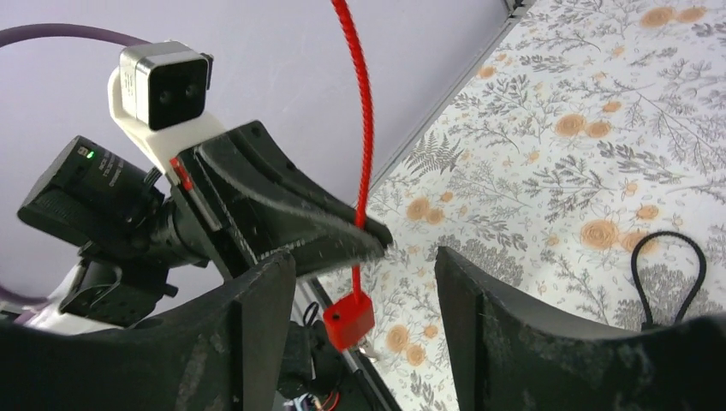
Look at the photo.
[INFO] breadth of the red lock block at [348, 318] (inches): 1.3
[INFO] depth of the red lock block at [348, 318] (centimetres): 24.5
